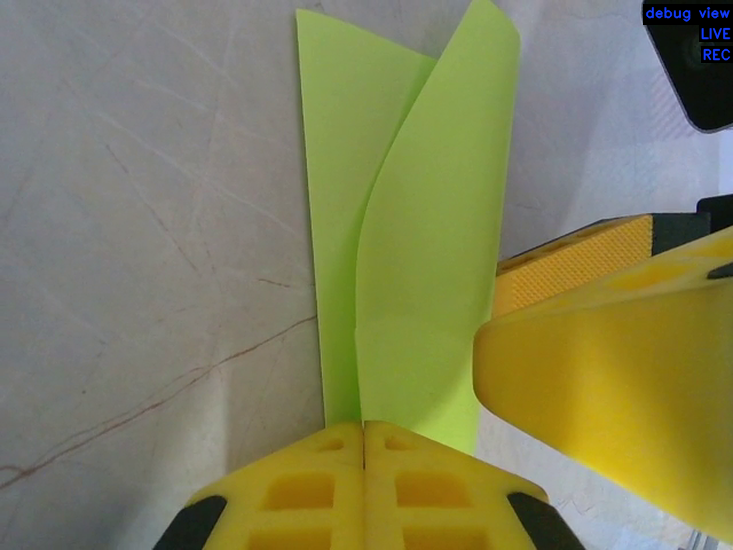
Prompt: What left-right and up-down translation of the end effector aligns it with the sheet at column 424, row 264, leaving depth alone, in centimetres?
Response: Translate 1.4 centimetres to the right and 2.8 centimetres up.

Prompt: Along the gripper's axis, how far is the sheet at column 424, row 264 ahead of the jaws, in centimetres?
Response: 2.9 centimetres along the approach axis.

